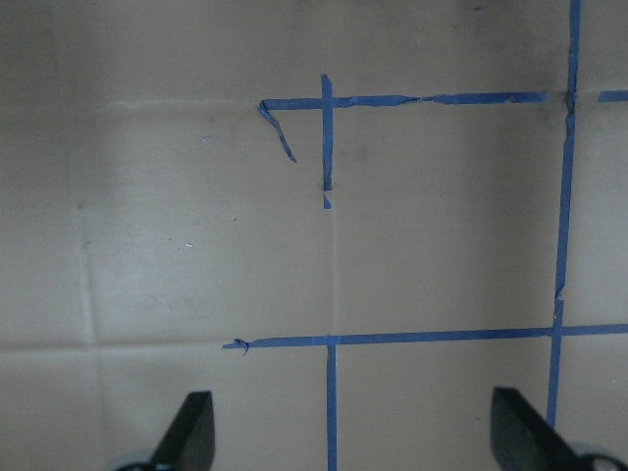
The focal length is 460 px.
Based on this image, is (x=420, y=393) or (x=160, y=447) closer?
(x=160, y=447)

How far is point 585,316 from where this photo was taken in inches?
18.88

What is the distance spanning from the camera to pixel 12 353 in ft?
1.53

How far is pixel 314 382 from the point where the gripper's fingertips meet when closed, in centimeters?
33.7

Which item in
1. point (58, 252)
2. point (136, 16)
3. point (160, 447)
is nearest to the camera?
point (160, 447)

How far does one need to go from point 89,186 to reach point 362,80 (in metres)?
0.28

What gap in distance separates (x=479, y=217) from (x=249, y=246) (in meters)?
0.23

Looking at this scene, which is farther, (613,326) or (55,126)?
(613,326)

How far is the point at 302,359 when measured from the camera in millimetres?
478

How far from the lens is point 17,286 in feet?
1.50

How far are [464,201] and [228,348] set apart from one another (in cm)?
28.4

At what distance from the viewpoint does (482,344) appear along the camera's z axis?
1.580 ft

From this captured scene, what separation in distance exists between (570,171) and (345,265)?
0.24 meters

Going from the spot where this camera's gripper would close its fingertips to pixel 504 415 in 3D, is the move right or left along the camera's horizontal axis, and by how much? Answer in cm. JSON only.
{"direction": "right", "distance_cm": 4.4}

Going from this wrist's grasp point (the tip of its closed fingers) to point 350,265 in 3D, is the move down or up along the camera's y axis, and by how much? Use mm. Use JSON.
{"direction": "up", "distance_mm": 27}

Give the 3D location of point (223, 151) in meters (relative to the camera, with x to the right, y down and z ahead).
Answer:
(-0.090, -0.081, 0.441)

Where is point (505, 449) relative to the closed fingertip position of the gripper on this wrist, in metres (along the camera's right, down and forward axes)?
(0.044, 0.005, -0.027)

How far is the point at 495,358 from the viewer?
1.589 ft

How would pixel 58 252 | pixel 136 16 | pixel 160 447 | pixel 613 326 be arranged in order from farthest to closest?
pixel 613 326
pixel 58 252
pixel 136 16
pixel 160 447

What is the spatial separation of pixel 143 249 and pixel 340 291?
201 millimetres

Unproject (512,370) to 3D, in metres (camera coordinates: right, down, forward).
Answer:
(0.210, 0.144, 0.487)

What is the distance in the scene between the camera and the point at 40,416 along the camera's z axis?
0.48 meters

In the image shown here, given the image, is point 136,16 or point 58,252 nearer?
point 136,16

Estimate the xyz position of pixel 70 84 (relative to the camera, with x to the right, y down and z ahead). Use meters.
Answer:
(-0.231, -0.141, 0.427)

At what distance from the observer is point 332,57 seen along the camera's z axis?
0.43 m

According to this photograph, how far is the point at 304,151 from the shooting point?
0.44 m

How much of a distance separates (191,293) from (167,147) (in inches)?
5.78
